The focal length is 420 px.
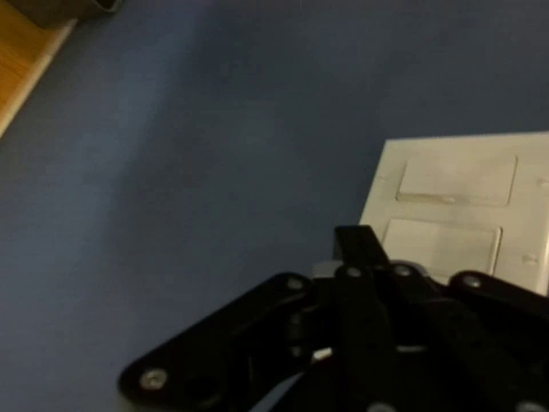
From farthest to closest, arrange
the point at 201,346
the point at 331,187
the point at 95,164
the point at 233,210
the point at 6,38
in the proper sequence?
the point at 6,38 > the point at 95,164 > the point at 233,210 > the point at 331,187 > the point at 201,346

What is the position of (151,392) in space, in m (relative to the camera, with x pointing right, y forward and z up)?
(-0.024, 0.082, -0.036)

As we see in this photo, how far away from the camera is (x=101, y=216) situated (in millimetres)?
516

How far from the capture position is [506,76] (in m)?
0.280

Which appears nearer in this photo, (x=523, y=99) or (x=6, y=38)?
(x=523, y=99)

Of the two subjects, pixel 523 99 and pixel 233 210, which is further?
pixel 233 210

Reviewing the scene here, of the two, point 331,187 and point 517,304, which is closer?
point 517,304

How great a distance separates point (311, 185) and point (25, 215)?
53.6 cm

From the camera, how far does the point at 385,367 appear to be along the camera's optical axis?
0.080 m

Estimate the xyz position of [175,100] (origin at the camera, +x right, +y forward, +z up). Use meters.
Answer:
(-0.129, 0.552, 0.138)

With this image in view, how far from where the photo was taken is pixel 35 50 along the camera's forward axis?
111.8 cm

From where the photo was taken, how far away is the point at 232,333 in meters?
0.098

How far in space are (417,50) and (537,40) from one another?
87mm

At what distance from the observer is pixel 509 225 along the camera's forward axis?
224 mm

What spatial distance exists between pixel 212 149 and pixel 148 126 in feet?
0.534

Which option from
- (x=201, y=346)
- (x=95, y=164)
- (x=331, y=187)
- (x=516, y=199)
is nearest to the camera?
(x=201, y=346)

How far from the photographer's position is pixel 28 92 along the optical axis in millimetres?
1048

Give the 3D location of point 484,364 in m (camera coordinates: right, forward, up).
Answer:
(0.040, 0.081, -0.031)

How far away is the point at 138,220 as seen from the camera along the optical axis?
46.4 cm

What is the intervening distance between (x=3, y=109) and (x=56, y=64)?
0.188m

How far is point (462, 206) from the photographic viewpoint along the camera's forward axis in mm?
243

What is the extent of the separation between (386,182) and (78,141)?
1.876ft

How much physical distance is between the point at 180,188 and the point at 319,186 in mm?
177
